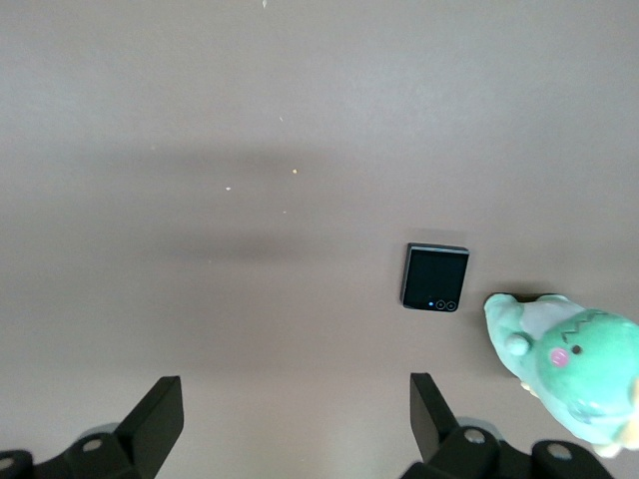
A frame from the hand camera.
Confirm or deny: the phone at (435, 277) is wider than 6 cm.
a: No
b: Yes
b
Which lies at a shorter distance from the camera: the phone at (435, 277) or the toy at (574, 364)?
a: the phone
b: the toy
b
